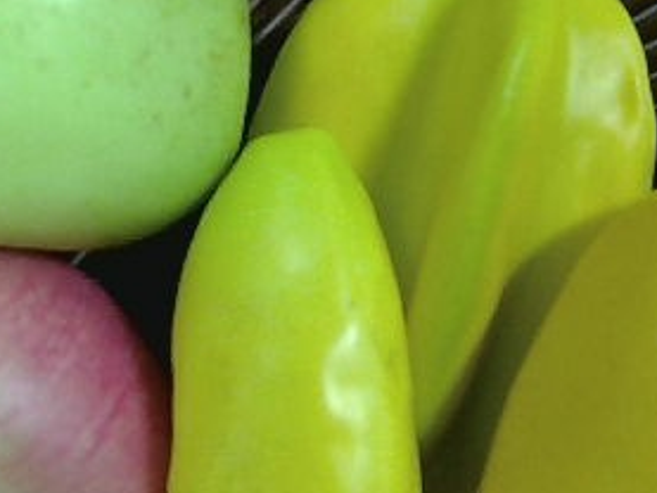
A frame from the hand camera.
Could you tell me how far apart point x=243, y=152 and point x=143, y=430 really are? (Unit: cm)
4.2 cm.
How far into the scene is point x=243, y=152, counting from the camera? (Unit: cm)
15.9 cm.
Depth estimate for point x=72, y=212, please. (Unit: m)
0.149 m.
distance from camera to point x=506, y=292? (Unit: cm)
16.1 cm.
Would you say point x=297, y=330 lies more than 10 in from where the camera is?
No.
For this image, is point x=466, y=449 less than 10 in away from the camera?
Yes.
